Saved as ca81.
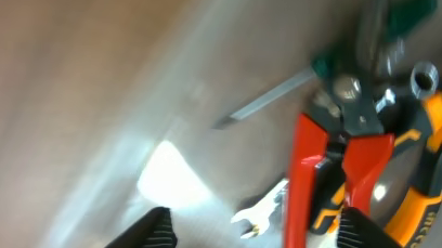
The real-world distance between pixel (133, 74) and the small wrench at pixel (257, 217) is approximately 113 mm.
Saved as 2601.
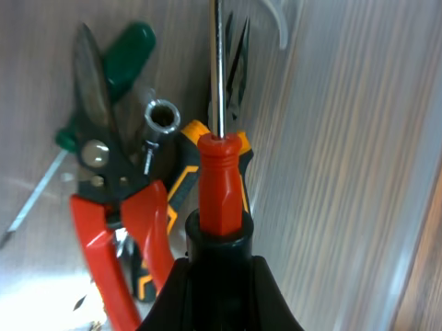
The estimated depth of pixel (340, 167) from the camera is 206 mm.
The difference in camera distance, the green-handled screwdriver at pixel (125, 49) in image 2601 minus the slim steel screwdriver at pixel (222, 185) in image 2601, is 63 mm.
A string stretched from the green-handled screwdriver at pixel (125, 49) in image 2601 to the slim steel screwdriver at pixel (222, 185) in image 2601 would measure 98 mm.
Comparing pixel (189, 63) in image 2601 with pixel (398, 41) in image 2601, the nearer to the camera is pixel (189, 63) in image 2601.
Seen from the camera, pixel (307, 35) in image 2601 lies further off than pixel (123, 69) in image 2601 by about 41 mm.
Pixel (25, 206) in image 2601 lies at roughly 156 mm from the camera.
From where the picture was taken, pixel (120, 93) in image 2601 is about 146 mm away.
